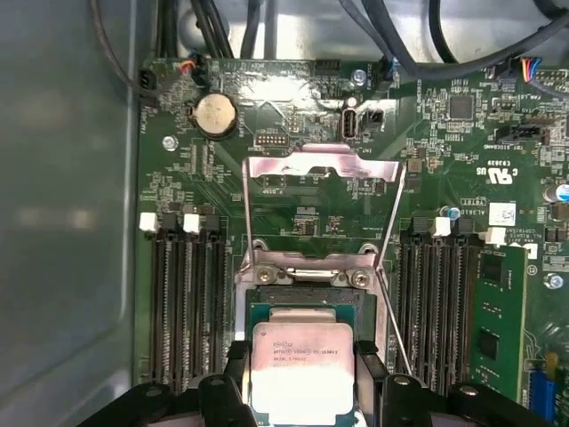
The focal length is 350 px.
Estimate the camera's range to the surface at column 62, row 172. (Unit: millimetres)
126 mm
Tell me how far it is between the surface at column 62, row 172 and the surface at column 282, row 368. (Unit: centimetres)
11.6 cm
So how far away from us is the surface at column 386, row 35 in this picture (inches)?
5.5 in
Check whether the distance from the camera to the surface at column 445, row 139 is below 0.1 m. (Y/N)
N
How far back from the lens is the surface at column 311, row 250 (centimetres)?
17.8 cm
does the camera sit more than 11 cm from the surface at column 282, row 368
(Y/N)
Y
